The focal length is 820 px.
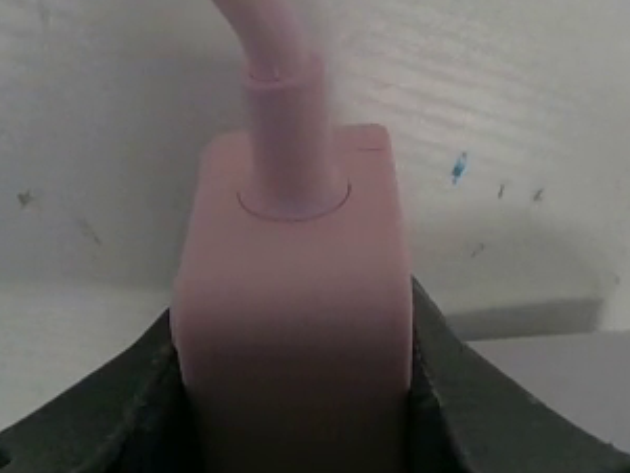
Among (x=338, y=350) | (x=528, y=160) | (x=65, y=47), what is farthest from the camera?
(x=528, y=160)

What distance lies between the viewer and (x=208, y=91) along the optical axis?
0.451ft

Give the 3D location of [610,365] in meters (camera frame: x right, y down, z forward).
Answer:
(0.057, 0.024, 0.156)

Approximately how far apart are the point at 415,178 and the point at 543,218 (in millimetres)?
29

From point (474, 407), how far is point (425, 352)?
0.058 feet

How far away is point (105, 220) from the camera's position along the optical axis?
149 mm

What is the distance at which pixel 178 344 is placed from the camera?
0.099 metres

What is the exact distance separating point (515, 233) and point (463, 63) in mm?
40

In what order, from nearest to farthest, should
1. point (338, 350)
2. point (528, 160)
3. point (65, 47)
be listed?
point (338, 350) → point (65, 47) → point (528, 160)

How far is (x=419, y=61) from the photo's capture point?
0.139 meters

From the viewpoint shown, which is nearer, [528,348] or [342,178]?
[342,178]

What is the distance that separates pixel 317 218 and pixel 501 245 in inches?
2.83

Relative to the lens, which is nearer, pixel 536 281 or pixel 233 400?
pixel 233 400

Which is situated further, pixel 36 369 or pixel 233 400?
pixel 36 369

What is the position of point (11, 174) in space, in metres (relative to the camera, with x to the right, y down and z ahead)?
(-0.052, -0.011, 0.141)

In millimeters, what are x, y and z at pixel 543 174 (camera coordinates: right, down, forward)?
(44, -12, 156)

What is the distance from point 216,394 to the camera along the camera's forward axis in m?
0.102

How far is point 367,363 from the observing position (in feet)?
0.322

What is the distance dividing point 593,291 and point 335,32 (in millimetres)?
84

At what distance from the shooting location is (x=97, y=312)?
6.29 inches

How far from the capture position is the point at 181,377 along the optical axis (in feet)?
0.339

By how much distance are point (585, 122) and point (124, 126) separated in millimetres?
84

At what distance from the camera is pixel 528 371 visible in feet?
0.504
